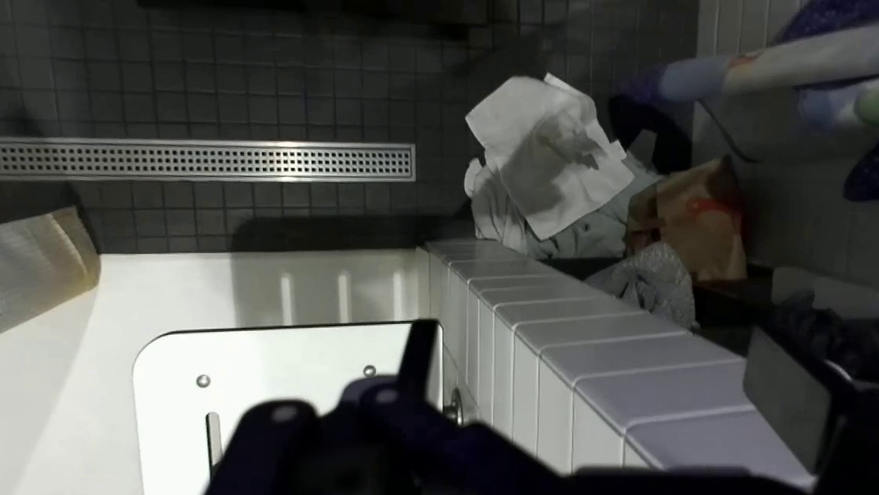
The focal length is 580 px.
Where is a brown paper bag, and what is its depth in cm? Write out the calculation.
Pixel: (687, 210)
Edges: (627, 225), (741, 217)
Size in pixels = √((741 - 627)² + (225 - 217)²) = 114 px
Actual size ≈ 21.0 cm
Depth = focal length · actual size / size in pixels = 580 · 21.0 / 114 = 106.8 cm
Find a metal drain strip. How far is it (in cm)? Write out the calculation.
Pixel: (23, 158)
Edges: (201, 140), (201, 180)
Size in pixels = 180 - 140 = 40 px
Actual size ≈ 7.1 cm
Depth = focal length · actual size / size in pixels = 580 · 7.1 / 40 = 103.0 cm
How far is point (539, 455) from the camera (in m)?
0.465
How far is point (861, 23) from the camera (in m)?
0.791
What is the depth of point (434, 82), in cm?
111.7
